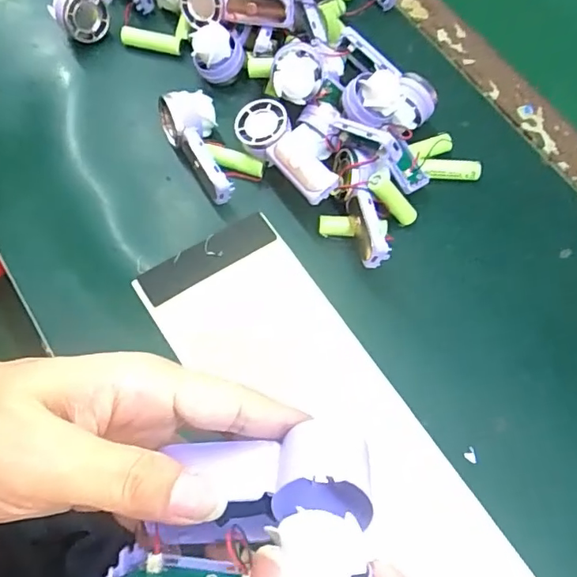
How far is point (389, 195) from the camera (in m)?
0.38
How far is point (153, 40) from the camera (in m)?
0.44
